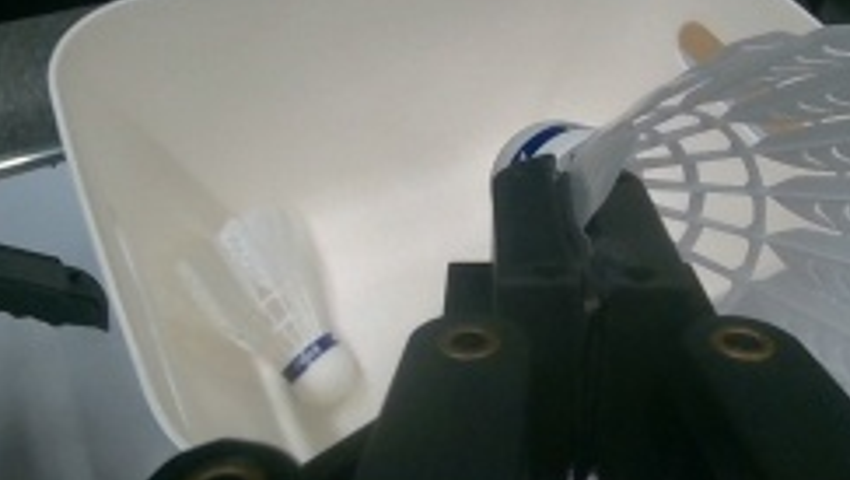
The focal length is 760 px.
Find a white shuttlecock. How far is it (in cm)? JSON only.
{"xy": [267, 313], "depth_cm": 30.5}
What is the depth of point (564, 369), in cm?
8.0
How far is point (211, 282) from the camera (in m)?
0.301
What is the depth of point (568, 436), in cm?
8.1
